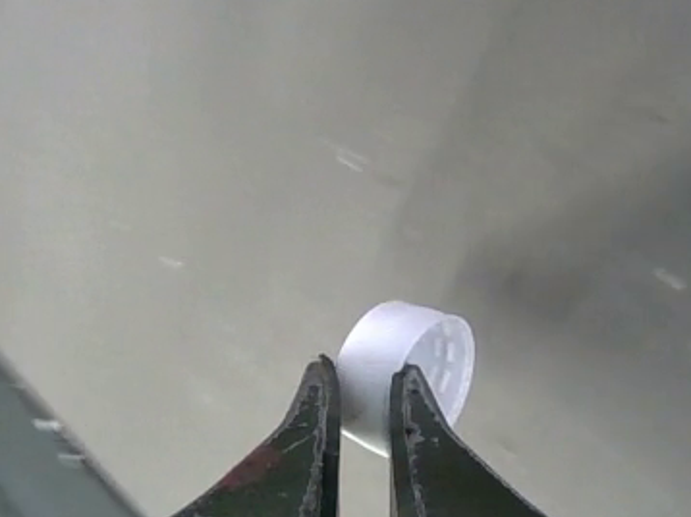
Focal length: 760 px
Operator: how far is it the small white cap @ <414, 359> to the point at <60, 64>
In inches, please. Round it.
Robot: approx. 6 inches
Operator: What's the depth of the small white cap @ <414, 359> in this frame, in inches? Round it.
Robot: approx. 6 inches
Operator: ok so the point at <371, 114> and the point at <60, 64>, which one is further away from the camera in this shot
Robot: the point at <60, 64>
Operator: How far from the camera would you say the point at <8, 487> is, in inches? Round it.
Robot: approx. 13 inches
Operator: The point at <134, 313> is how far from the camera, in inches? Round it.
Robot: approx. 10 inches
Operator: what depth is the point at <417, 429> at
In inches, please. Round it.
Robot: approx. 4 inches
